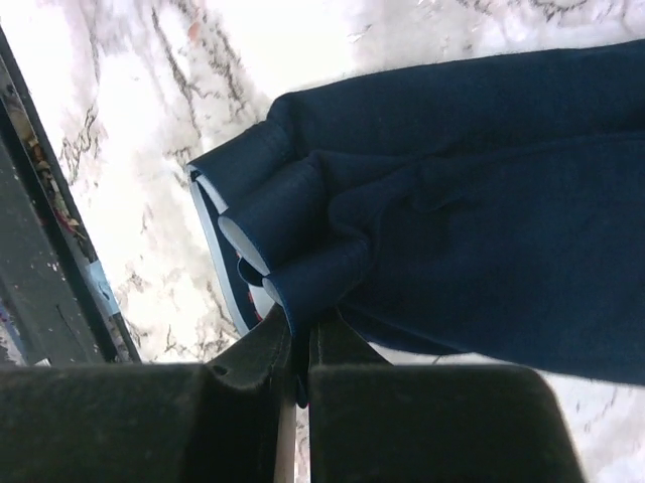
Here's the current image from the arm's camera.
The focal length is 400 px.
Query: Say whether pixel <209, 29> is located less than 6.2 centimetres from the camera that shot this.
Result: no
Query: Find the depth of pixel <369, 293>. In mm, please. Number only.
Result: 138
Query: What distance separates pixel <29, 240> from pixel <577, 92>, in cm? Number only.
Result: 25.6
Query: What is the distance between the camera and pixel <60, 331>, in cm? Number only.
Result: 23.1
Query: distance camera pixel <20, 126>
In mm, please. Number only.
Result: 187
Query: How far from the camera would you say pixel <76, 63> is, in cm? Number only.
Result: 16.3
